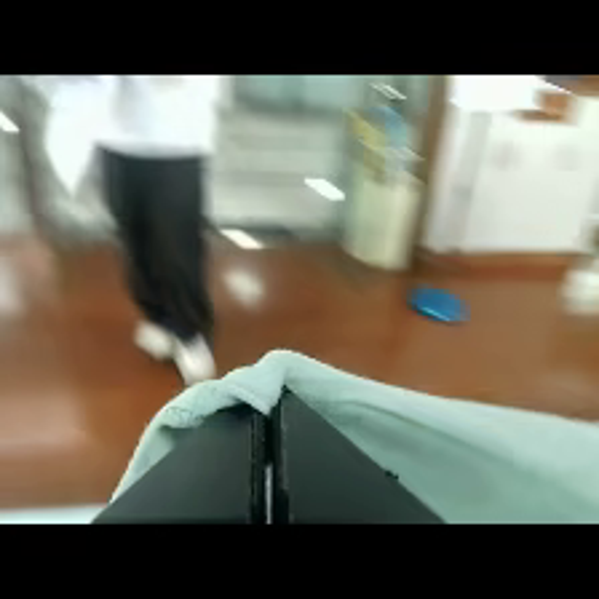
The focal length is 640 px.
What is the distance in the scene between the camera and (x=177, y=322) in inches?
57.44

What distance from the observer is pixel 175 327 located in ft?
4.801
